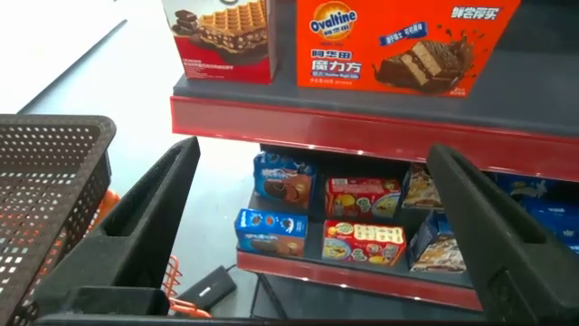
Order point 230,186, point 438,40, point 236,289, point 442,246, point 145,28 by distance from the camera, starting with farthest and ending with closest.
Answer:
point 145,28 > point 230,186 > point 236,289 > point 442,246 > point 438,40

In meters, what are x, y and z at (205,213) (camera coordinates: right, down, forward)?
(-0.388, 0.215, 1.366)

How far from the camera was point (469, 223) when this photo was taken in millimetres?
98

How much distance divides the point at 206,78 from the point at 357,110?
0.545 feet

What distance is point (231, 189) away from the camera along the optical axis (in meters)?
1.451

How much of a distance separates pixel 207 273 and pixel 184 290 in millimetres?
105

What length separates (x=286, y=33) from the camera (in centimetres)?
37.4

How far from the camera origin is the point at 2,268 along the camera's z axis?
33.2 centimetres

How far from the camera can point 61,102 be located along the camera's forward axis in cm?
194.2

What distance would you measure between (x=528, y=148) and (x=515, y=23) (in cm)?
23.0

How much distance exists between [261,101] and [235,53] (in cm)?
5.4

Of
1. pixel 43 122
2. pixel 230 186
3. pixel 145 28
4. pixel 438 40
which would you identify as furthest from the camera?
pixel 145 28

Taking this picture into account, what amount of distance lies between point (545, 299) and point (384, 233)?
1.699ft

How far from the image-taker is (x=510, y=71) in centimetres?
32.9

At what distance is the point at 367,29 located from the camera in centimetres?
25.9

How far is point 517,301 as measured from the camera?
0.076 metres

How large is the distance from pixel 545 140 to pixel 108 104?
221.6 cm

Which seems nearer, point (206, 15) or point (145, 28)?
point (206, 15)

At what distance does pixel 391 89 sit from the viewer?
0.985ft

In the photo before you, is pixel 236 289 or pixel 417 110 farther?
pixel 236 289

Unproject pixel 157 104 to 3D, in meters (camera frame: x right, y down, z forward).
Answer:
(-0.858, -0.403, 1.914)

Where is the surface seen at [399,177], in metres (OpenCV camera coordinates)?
(0.250, 0.024, 0.677)

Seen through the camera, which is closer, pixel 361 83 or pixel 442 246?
pixel 361 83
